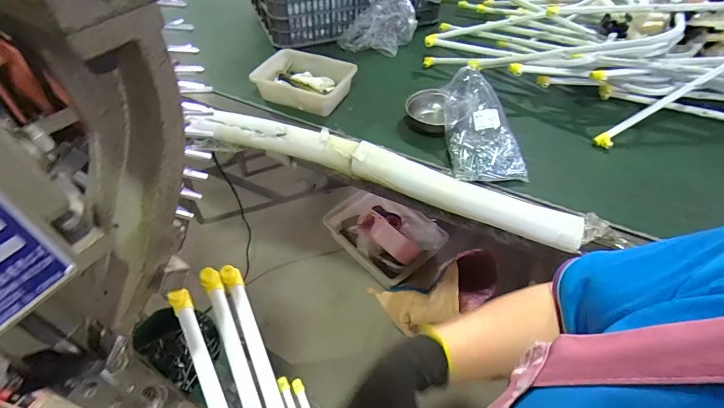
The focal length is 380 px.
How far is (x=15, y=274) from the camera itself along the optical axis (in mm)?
185

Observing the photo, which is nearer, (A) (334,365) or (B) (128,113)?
(B) (128,113)

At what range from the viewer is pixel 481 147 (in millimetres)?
838

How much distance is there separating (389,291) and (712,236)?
1.39 m

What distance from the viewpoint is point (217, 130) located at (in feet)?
3.08

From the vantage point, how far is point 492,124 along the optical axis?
83.6 centimetres

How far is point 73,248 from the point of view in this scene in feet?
0.69

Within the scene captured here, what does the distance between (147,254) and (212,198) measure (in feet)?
5.98

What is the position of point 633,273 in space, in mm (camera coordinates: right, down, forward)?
(208, 53, 291)

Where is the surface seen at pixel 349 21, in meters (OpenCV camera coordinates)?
(-0.041, -0.593, 1.233)

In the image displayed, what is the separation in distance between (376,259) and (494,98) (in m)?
0.96

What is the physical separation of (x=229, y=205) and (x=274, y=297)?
0.67 m

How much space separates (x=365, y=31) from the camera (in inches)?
47.13

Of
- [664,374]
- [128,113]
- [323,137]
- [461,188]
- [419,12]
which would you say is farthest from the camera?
[419,12]

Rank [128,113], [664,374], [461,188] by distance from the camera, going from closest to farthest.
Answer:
[664,374] < [128,113] < [461,188]

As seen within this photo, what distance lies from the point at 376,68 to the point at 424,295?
87.4cm

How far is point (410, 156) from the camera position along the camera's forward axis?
0.89m

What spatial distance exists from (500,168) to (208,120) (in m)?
0.70

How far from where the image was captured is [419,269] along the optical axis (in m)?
1.61

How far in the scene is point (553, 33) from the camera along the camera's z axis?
3.698ft

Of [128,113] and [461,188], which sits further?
[461,188]

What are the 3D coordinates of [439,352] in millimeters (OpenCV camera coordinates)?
(68, 132, 337)

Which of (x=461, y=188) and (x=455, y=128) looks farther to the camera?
(x=455, y=128)
